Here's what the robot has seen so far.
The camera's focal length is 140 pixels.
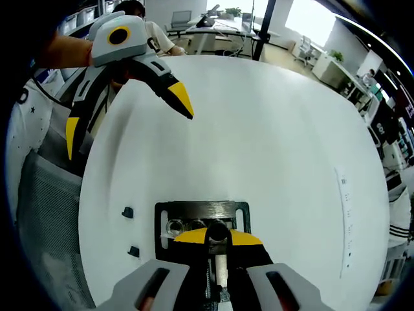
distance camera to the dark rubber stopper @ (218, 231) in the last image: 104 millimeters
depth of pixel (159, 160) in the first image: 214 millimeters
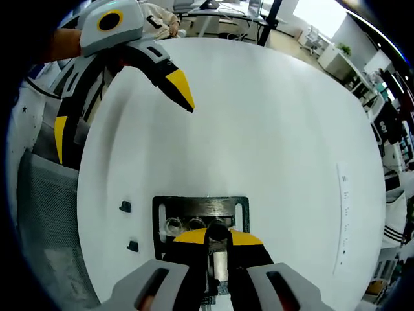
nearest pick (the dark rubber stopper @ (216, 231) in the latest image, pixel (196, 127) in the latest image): the dark rubber stopper @ (216, 231) in the latest image
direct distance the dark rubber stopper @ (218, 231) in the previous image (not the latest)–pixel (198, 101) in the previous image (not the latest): 260 millimeters
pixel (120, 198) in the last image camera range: 174 millimeters
